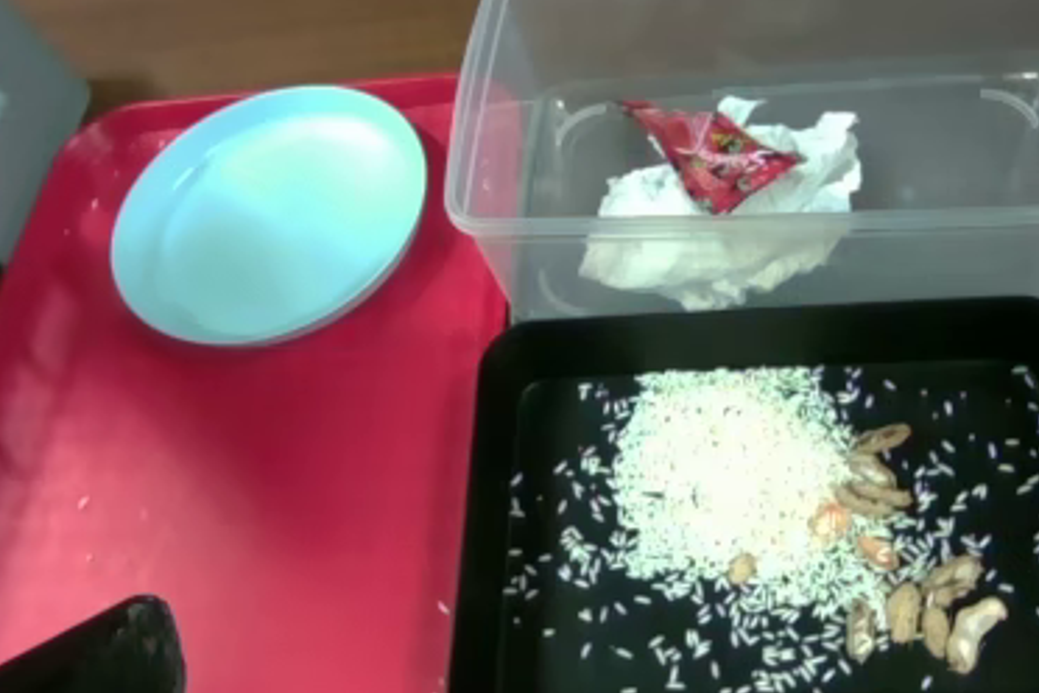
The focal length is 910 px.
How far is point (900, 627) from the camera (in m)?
0.371
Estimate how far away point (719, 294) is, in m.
0.439
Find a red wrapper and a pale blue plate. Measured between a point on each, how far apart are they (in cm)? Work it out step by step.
Red wrapper: at (719, 157), depth ≈ 45.2 cm
Pale blue plate: at (272, 210), depth ≈ 52.9 cm
Difference across the image ≈ 25.3 cm
Depth difference = 52.9 - 45.2 = 7.7 cm
Total distance = √(difference across the image² + depth difference²) = √(25.3² + 7.7²) = 26.4 cm
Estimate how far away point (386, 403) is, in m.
0.459
